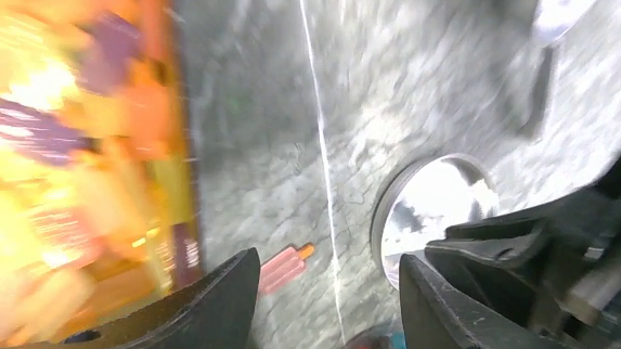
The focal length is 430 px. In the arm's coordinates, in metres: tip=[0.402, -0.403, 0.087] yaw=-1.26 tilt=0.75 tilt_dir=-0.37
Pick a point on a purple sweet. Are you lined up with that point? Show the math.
Purple sweet: pixel (34, 132)
Spot straight below the gripper: (261, 208)
Error right in the image: about -0.082 m
Error up in the image: about 0.043 m
Image right, in the arm's axes = (cos(yaw), sin(yaw)) = (cos(-1.26), sin(-1.26)) = (0.306, -0.952)
Image up, in the arm's axes = (-sin(yaw), cos(yaw)) = (0.952, 0.306)
Move = error right * image right + error up * image up = -0.082 * (0.306, -0.952) + 0.043 * (0.952, 0.306) = (0.016, 0.091) m
Target = tip + move = (0.402, -0.403) + (0.016, 0.091) = (0.418, -0.312) m
Distance to move = sqrt(0.016^2 + 0.091^2) = 0.092 m
Lined up (within 0.02 m)? 0.092 >= 0.02, so no
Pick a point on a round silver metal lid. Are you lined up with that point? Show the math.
Round silver metal lid: pixel (443, 192)
Spot straight below the gripper: (261, 208)
Error right in the image: about 0.116 m
Error up in the image: about -0.007 m (measured parallel to the ground, though from here the point appears above the landing spot)
Image right, in the arm's axes = (cos(yaw), sin(yaw)) = (cos(-1.26), sin(-1.26)) = (0.306, -0.952)
Image up, in the arm's axes = (-sin(yaw), cos(yaw)) = (0.952, 0.306)
Move = error right * image right + error up * image up = 0.116 * (0.306, -0.952) + (-0.007) * (0.952, 0.306) = (0.029, -0.113) m
Target = tip + move = (0.402, -0.403) + (0.029, -0.113) = (0.431, -0.516) m
Distance to move = sqrt(0.029^2 + (-0.113)^2) = 0.117 m
Lined up (within 0.02 m)? 0.117 >= 0.02, so no
